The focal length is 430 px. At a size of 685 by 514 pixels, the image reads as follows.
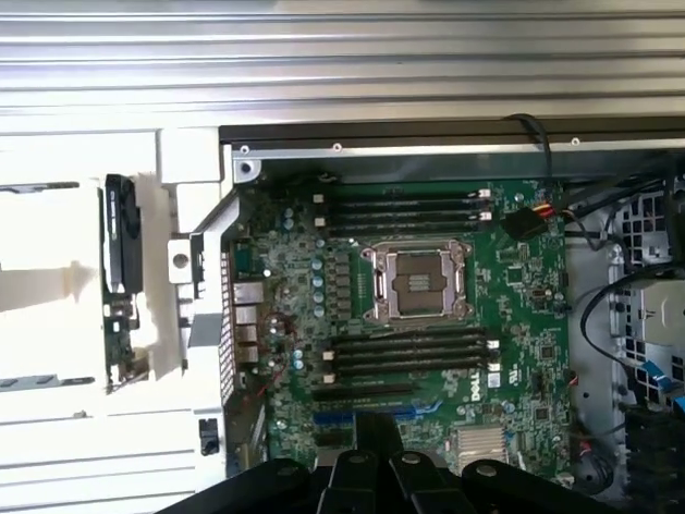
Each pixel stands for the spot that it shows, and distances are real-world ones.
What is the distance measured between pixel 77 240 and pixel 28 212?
0.161ft

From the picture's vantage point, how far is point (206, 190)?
9.18 inches

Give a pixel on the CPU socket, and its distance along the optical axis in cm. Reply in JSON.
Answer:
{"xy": [414, 282], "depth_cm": 39.0}

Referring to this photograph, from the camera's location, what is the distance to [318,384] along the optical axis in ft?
1.265

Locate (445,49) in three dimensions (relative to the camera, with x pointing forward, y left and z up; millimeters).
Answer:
(415, -100, 201)

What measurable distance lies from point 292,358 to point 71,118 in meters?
0.298

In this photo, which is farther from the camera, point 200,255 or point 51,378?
point 51,378

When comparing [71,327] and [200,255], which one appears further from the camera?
[71,327]

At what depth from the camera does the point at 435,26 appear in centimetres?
41.5

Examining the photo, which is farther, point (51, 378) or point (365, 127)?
point (51, 378)

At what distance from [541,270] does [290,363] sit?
24.9 cm

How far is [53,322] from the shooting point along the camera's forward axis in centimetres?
37.8

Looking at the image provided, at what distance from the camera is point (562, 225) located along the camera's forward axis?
0.402 meters

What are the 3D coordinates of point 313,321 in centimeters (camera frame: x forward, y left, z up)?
(38.6, 2.6, -5.8)

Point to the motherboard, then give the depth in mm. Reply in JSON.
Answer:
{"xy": [517, 325], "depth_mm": 399}

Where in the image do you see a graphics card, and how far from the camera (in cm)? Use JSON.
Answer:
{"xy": [121, 253], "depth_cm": 32.0}

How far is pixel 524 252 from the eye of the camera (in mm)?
399

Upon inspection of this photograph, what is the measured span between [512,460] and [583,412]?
0.089 m

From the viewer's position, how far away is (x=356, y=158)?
0.245m

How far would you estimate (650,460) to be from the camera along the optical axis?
0.340 metres
